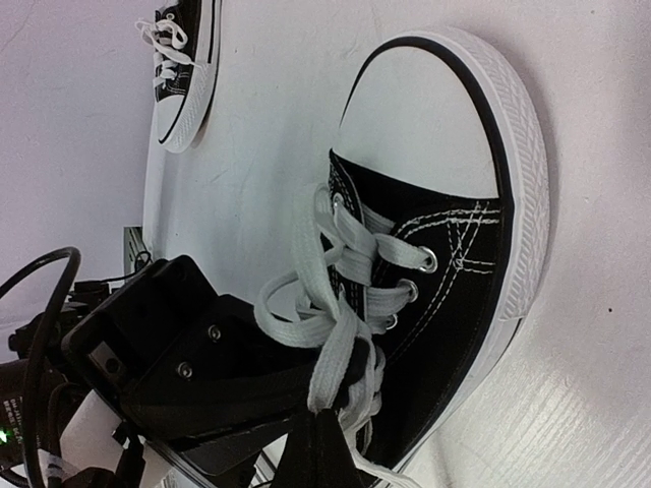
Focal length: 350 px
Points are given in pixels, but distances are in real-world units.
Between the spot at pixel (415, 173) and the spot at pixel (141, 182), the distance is 0.624 m.
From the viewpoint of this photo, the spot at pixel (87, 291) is 0.441 m away.
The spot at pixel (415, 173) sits 0.103 m from the camera.
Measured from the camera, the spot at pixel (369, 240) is 0.117 m away.
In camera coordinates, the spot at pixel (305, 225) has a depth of 0.120 m.
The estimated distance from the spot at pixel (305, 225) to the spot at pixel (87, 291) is 0.472 m.
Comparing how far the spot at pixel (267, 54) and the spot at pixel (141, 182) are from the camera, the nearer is the spot at pixel (267, 54).
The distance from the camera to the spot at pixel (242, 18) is 0.270 m.
